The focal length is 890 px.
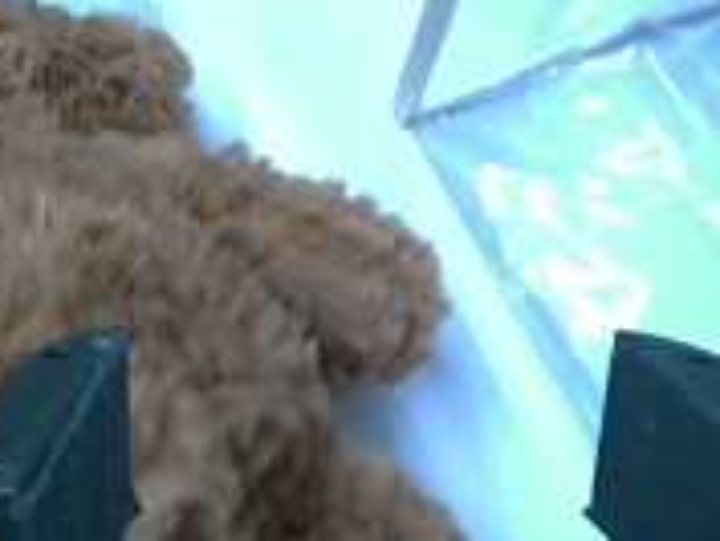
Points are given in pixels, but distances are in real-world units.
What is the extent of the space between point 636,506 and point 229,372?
0.088m

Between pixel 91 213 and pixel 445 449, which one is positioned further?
pixel 445 449

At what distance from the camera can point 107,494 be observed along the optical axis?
0.087 metres

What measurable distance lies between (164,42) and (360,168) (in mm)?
98

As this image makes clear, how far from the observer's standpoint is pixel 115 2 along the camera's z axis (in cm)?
42.9

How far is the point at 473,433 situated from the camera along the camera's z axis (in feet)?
0.939

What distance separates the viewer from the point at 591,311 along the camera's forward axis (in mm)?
311

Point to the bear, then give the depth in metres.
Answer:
(201, 433), 0.148 metres

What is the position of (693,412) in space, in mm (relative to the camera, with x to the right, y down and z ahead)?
(31, 13, 84)

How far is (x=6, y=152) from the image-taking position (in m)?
0.177

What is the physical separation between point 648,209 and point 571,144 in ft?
0.135

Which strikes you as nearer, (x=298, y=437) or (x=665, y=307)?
(x=298, y=437)

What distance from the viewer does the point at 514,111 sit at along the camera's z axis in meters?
0.368

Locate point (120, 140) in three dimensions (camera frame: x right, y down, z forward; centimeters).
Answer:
(-6.2, -3.4, 22.7)

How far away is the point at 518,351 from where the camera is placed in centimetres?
30.3

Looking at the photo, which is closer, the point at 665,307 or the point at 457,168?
the point at 665,307

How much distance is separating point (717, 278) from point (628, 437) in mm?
237

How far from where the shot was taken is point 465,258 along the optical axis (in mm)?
327
